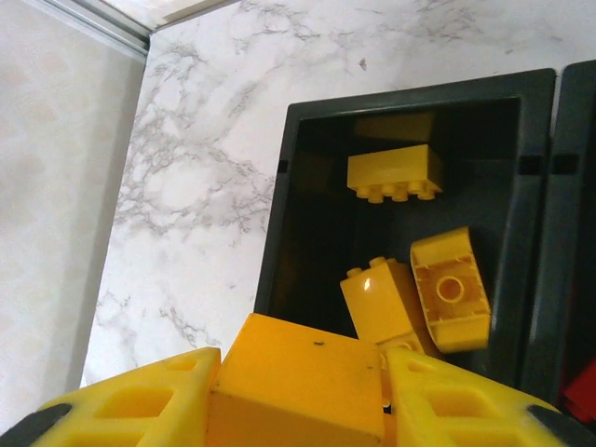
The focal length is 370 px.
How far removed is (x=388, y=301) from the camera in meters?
0.19

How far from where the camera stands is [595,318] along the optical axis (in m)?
0.17

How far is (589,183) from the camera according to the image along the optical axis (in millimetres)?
119

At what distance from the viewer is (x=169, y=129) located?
41.7 centimetres

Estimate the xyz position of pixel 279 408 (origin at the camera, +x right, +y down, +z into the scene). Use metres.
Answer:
(-0.004, 0.036, 0.072)

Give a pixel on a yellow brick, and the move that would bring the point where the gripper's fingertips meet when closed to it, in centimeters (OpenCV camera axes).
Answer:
(296,376), offset (-0.1, -0.3, -1.4)

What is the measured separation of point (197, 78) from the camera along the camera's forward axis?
0.40 meters

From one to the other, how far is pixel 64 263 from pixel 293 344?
20.29 inches

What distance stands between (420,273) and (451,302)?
21 millimetres

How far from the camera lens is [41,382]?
1.599 ft

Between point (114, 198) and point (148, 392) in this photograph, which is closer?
point (148, 392)

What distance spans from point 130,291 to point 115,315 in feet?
0.14

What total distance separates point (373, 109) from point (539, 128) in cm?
6.7

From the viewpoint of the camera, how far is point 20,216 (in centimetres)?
45.0

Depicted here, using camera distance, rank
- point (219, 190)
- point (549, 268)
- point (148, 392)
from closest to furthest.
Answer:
1. point (148, 392)
2. point (549, 268)
3. point (219, 190)

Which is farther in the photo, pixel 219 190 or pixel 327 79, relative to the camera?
pixel 219 190

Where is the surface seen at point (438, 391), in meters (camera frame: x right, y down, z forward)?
(0.027, 0.032, 0.070)

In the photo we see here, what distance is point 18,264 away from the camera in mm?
453
